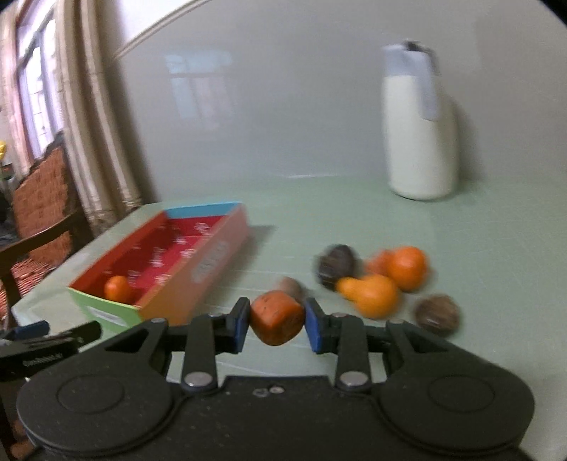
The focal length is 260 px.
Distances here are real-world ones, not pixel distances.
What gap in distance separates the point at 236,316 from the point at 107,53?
40.41 inches

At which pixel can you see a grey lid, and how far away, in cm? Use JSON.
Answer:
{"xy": [402, 62], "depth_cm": 30.5}

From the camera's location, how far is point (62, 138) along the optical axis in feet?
2.330

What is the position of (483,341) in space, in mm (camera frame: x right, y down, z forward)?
(171, 83, 158)

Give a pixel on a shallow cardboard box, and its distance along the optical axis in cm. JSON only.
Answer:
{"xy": [220, 248], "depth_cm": 33.2}

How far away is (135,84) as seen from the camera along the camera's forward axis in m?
0.630

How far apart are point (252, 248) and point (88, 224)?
780 millimetres

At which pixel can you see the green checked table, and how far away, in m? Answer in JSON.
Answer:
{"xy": [478, 241], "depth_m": 0.269}

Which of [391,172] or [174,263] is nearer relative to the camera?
[174,263]

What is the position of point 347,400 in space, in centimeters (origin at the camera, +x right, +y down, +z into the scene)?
(1.5, 3.5, 4.9)

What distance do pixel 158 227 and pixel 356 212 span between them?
0.340 meters

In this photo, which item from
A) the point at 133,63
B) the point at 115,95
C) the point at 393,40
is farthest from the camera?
the point at 115,95

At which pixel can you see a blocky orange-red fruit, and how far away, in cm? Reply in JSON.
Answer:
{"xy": [277, 322], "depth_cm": 12.2}

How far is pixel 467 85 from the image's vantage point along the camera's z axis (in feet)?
1.166

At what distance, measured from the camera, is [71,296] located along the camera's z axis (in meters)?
0.350

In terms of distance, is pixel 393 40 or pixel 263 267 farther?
pixel 393 40

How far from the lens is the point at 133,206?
78.2 centimetres

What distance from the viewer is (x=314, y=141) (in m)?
0.553

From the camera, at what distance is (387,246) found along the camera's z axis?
1.032ft

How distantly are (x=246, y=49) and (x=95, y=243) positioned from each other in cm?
60.2

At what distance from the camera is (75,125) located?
59.6 centimetres
